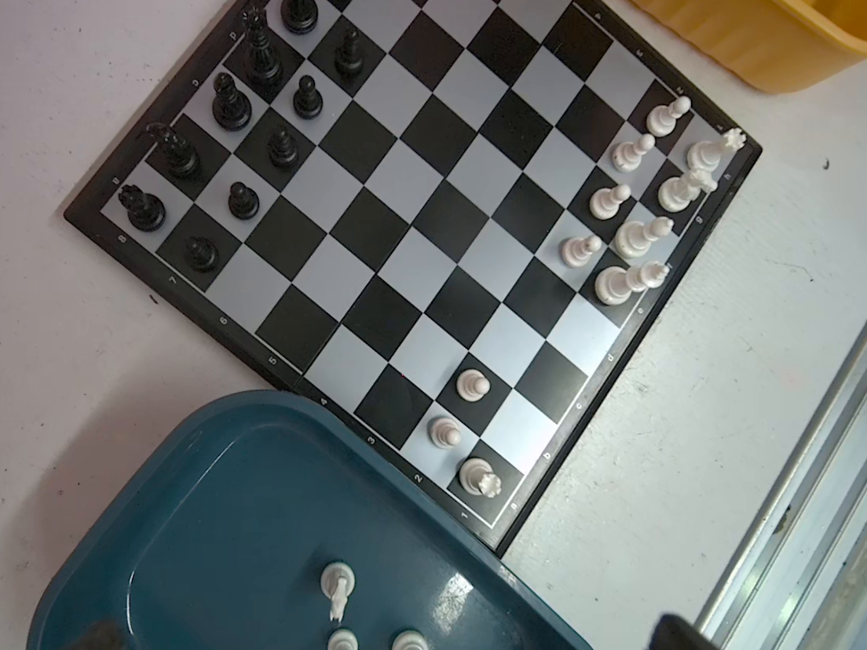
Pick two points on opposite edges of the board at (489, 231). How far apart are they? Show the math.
True size ≈ 28.3 cm
Edges: (224, 16), (634, 348)
Size in pixels = √((634 - 224)² + (348 - 16)²) = 528 px
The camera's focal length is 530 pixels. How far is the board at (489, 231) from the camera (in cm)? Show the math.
Distance = focal length · true size / size in pixels = 530 · 28.3 / 528 = 28.4 cm
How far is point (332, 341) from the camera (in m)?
0.281
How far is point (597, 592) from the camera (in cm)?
31.0
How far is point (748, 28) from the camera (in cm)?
29.6
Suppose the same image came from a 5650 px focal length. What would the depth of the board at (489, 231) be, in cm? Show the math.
Distance = focal length · true size / size in pixels = 5650 · 28.3 / 528 = 302.8 cm
